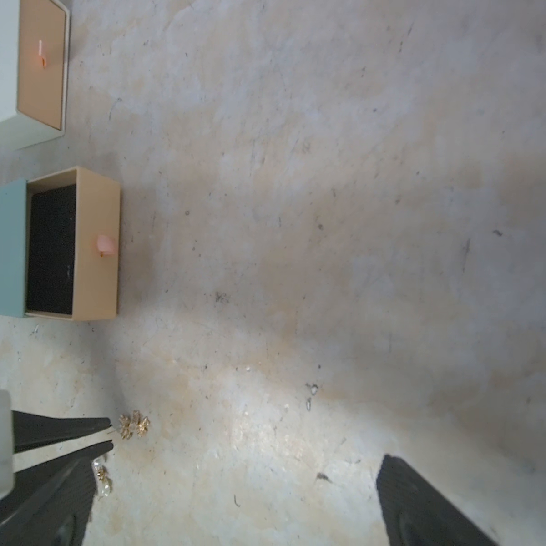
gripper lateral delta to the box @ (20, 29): left 159 millimeters
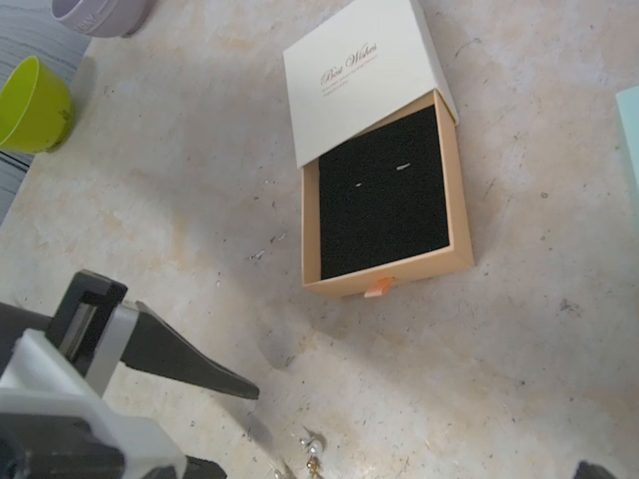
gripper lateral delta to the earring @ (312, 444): left 38 millimeters
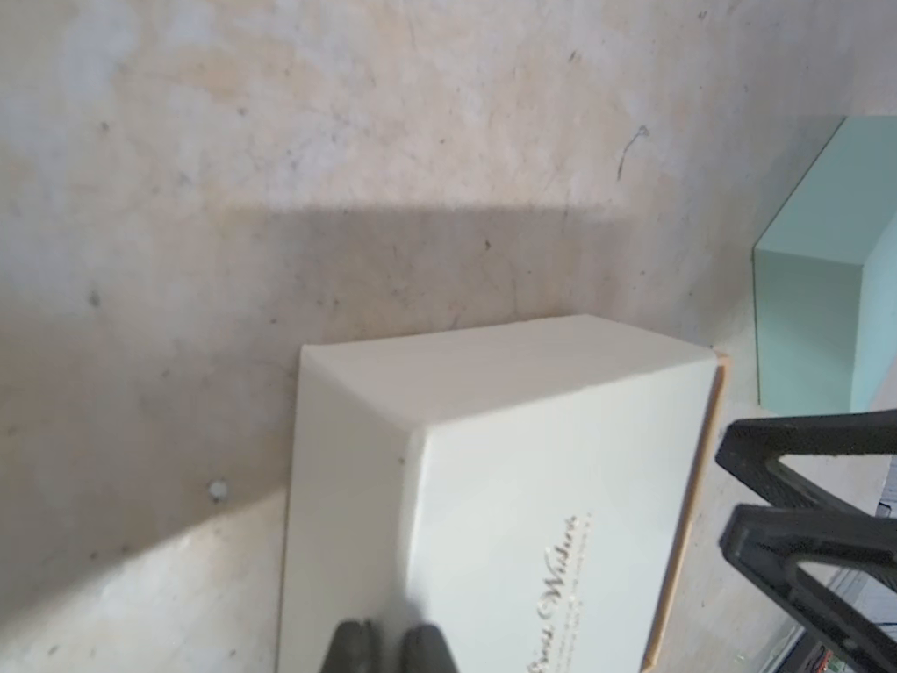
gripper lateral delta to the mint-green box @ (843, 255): right 166 millimeters
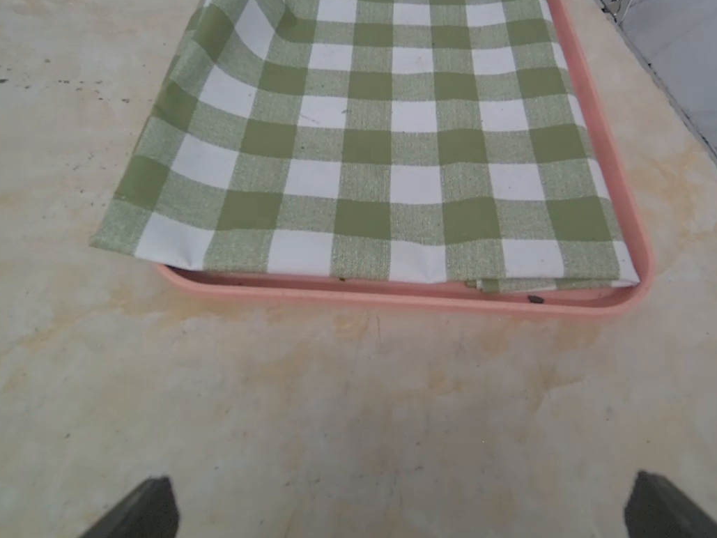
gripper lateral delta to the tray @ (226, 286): left 70 millimeters
